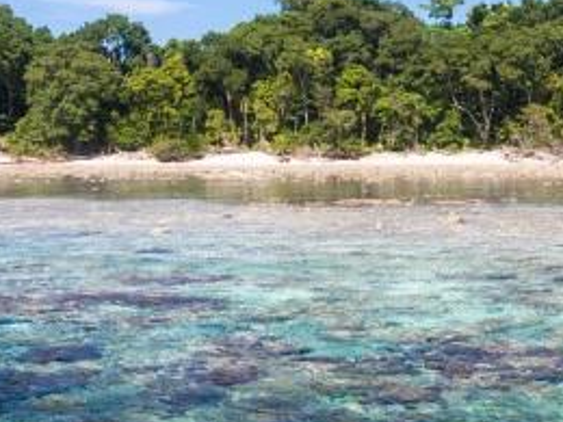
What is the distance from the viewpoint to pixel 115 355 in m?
13.4

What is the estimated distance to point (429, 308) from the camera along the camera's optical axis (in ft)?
53.5

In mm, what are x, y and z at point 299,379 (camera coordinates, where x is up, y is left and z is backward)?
(-1572, -185, -12001)

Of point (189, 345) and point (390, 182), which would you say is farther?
point (390, 182)

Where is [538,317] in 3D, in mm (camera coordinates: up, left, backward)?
(-1296, -3136, -15449)

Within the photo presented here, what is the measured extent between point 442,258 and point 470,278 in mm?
2993

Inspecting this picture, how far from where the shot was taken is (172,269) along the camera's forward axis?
21561 mm

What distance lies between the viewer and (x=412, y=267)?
21.1m

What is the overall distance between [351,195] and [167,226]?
15590 millimetres

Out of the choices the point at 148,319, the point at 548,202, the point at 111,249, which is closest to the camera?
the point at 148,319

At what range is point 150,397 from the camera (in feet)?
37.3

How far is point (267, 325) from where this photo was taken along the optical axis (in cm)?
1525

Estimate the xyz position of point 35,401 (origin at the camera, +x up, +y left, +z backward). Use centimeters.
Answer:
(-164, 209, -1130)

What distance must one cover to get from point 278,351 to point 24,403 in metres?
3.14

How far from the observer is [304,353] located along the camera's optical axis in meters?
13.3

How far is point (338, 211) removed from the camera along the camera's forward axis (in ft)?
120

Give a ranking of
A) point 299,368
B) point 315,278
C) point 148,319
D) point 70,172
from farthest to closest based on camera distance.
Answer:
point 70,172
point 315,278
point 148,319
point 299,368

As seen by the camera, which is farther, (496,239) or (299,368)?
(496,239)

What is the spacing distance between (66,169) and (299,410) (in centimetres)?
7175

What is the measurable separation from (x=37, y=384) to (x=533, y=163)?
68.9 meters

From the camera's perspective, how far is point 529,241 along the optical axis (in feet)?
84.5

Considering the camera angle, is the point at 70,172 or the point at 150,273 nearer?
the point at 150,273

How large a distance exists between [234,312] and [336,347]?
2950 mm
